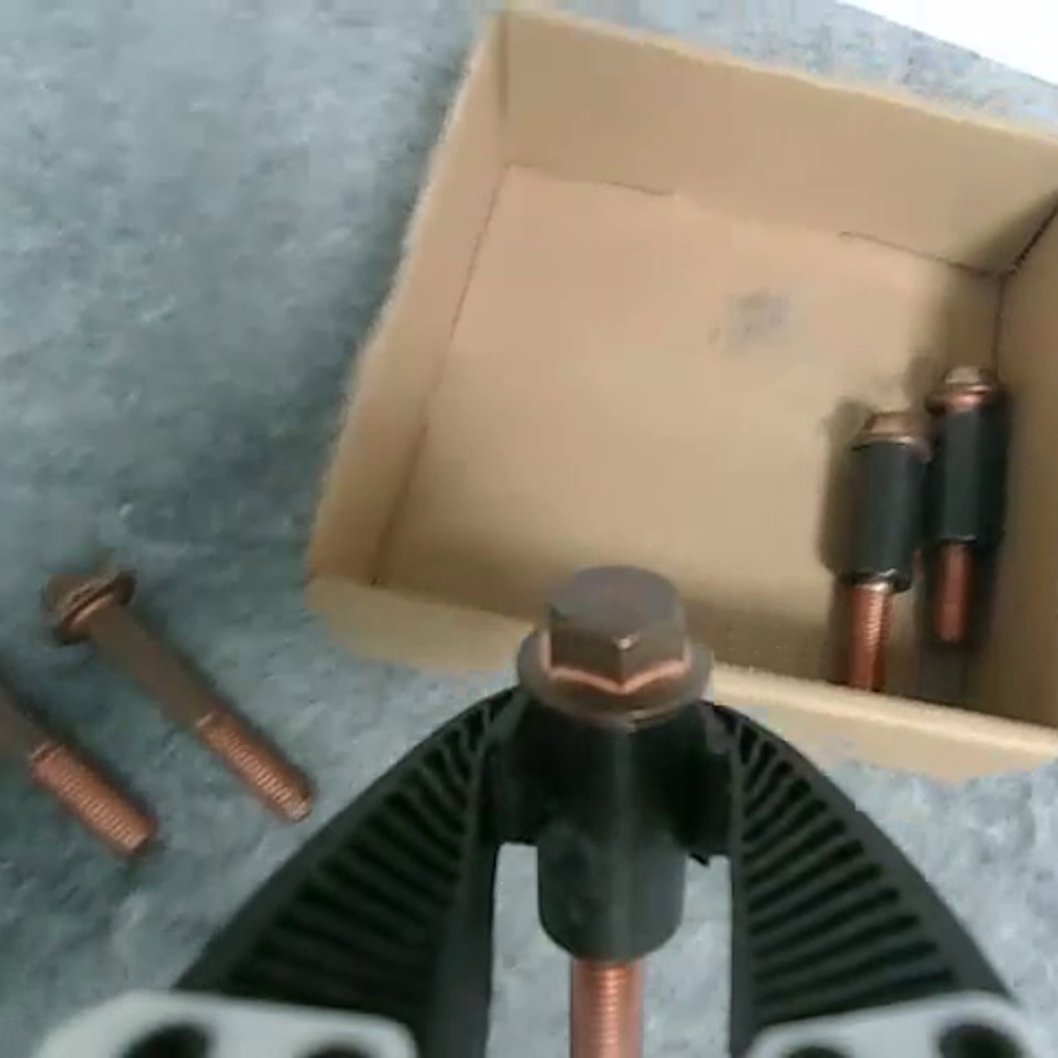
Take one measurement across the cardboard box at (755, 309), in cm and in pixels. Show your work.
Actual size ≈ 13.5 cm
Edges: (691, 618), (804, 76)
Size in pixels = √((804 - 691)² + (618 - 76)²) = 554 px
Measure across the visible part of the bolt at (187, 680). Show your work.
Actual size ≈ 7.0 cm
Edges: (56, 576), (304, 774)
Size in pixels = √((304 - 56)² + (774 - 576)²) = 317 px
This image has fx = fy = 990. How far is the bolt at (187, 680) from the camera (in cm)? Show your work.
Depth = focal length · actual size / size in pixels = 990 · 7.0 / 317 = 21.9 cm
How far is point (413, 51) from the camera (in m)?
0.30
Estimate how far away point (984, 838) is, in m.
0.24
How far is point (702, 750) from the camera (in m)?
0.11
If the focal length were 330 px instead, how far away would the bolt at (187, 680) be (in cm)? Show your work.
Depth = focal length · actual size / size in pixels = 330 · 7.0 / 317 = 7.3 cm
